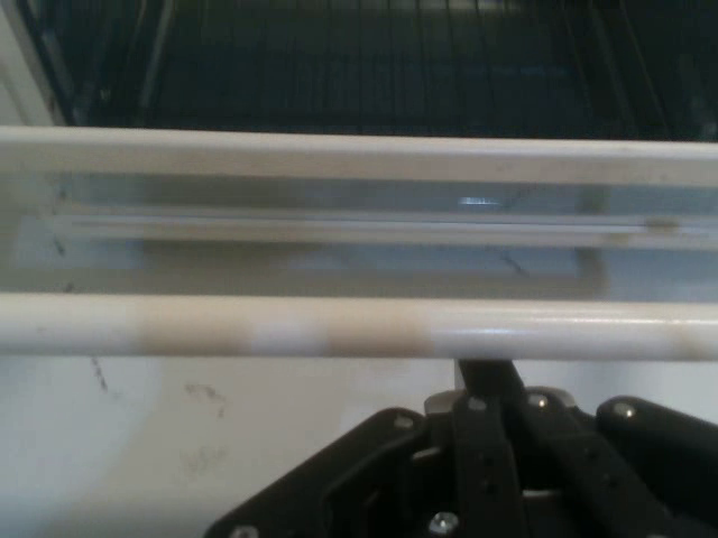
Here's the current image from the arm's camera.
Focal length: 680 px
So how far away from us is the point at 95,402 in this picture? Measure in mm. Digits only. 381
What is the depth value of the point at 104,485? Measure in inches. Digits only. 14.1
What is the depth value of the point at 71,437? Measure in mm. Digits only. 370
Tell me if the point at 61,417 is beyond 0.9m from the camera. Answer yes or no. No
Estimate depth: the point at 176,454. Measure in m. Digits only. 0.367
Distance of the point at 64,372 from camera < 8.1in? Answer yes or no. No
